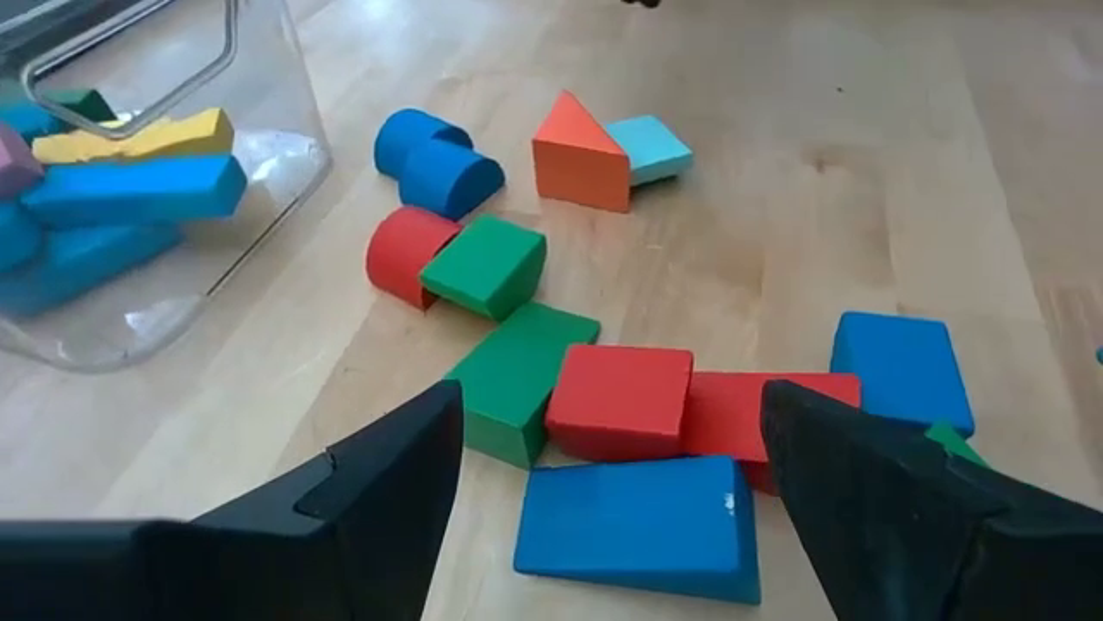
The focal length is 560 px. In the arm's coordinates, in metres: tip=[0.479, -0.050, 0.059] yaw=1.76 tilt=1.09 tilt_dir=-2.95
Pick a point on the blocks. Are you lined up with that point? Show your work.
Blocks: at (623, 397)
Spot straight below the gripper: (598, 512)
Gap right in the picture: about 0.007 m
Gap up in the picture: about 0.028 m
Picture right, in the arm's axes = (cos(yaw), sin(yaw)) = (cos(1.76), sin(1.76)) = (-0.188, 0.982)
Picture up, in the arm's axes = (-sin(yaw), cos(yaw)) = (-0.982, -0.188)
Move = gap right * picture right + gap up * picture up = 0.007 * (-0.188, 0.982) + 0.028 * (-0.982, -0.188) = (-0.029, 0.002) m
Goal = tip + move = (0.479, -0.050) + (-0.029, 0.002) = (0.450, -0.048) m
Length of the move = sqrt((-0.029)^2 + 0.002^2) = 0.029 m
Lined up (within 0.02 m)? 0.029 >= 0.02, so no
